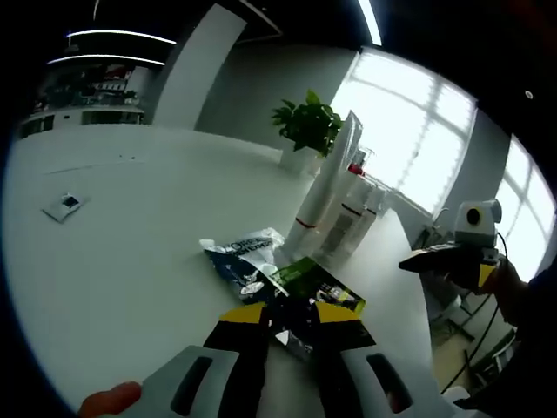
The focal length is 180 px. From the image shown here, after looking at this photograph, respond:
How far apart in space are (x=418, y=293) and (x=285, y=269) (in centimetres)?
27.4

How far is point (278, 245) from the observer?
0.749ft

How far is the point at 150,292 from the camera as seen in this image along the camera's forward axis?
0.103m

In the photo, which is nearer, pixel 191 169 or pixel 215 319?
pixel 215 319

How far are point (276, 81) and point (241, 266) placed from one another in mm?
2888

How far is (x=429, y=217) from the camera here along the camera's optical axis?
1.588m

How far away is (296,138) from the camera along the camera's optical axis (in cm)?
67.9

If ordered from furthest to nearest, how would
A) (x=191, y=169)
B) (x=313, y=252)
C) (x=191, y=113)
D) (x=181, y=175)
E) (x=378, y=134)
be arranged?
1. (x=191, y=113)
2. (x=378, y=134)
3. (x=191, y=169)
4. (x=181, y=175)
5. (x=313, y=252)

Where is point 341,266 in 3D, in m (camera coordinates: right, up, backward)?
(0.079, -0.067, -0.253)

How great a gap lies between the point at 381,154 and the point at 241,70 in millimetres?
2747

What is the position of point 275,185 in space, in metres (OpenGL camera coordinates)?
(-0.031, 0.091, -0.484)

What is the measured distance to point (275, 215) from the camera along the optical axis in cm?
31.5

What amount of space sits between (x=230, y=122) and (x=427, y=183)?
2986mm

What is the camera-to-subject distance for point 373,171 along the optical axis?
6.208ft

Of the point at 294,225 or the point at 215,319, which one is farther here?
the point at 294,225

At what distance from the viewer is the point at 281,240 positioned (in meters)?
0.242

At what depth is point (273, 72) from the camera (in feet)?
7.064
